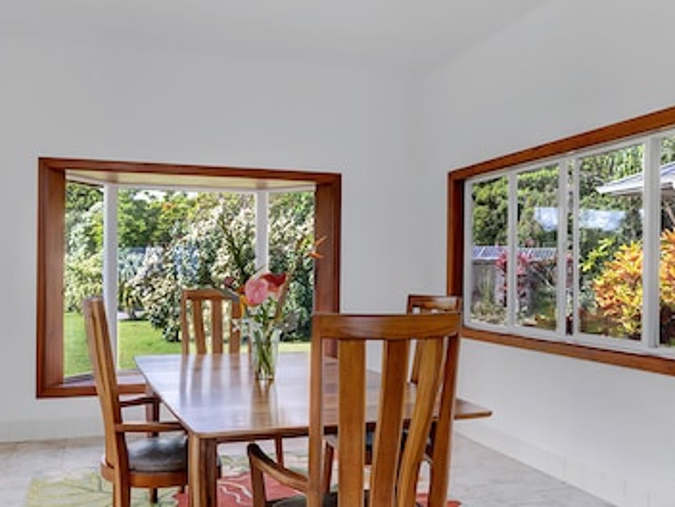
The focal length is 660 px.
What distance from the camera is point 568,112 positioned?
13.2 feet

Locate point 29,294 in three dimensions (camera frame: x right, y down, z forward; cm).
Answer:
(-219, 29, 457)

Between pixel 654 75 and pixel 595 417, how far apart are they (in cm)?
182

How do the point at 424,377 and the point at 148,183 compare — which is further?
the point at 148,183

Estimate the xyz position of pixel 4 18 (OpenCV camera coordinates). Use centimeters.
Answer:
(-217, -153, 425)

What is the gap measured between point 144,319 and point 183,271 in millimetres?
497

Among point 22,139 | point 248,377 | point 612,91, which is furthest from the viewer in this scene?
point 22,139

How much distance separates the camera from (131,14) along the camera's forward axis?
14.0ft

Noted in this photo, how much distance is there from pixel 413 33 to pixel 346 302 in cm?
208

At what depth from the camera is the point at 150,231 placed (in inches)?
208

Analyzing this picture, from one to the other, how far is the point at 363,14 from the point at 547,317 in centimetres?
226

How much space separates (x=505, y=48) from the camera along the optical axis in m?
4.63

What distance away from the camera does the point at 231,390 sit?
2.61 m

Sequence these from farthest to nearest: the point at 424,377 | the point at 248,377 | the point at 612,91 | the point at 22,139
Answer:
the point at 22,139 → the point at 612,91 → the point at 248,377 → the point at 424,377

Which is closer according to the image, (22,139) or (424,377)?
(424,377)

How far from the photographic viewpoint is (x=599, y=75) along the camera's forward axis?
12.5 ft

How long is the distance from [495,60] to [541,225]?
1.22 m

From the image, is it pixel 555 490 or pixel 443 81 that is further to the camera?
pixel 443 81

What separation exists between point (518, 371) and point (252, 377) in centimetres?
218

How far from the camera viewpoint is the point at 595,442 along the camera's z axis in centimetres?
375

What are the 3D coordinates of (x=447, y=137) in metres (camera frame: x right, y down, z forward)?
(0.84, -0.89, 5.27)

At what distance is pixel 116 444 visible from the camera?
2.45m

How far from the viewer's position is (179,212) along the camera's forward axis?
538 centimetres
